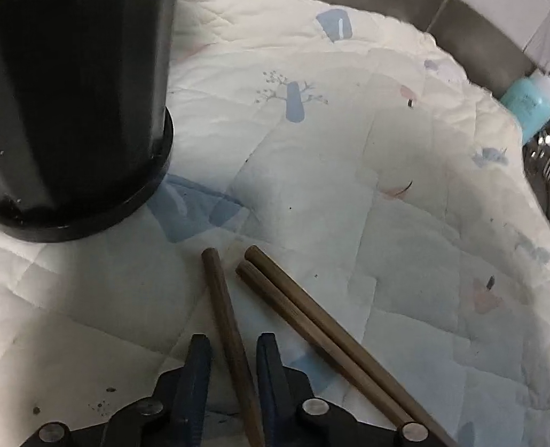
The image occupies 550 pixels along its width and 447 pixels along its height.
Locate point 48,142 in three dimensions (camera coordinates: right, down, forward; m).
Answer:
(-0.071, -0.028, 0.085)

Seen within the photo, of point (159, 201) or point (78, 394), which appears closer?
point (78, 394)

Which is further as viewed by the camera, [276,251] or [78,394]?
[276,251]

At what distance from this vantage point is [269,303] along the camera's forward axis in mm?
137

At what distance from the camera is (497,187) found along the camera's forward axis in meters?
0.264

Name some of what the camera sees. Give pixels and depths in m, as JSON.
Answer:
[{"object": "black holder", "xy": [48, 101], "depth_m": 0.073}, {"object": "quilted mat", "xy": [368, 143], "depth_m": 0.223}]

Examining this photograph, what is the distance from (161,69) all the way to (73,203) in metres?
0.063

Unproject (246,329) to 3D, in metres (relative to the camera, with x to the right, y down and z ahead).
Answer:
(-0.011, 0.043, 0.130)

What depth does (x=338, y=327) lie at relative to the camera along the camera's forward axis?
0.450 feet

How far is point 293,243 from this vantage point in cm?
15.9

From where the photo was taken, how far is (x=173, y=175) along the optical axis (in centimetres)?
15.9

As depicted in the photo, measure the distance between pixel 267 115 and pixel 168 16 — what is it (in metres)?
0.116

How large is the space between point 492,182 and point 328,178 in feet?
0.634

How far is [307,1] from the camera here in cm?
26.8

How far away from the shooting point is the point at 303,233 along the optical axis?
16.5cm

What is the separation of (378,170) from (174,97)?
0.456 feet

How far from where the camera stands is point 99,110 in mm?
90

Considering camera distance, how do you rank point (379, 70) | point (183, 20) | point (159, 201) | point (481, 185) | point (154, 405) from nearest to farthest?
1. point (154, 405)
2. point (159, 201)
3. point (183, 20)
4. point (481, 185)
5. point (379, 70)
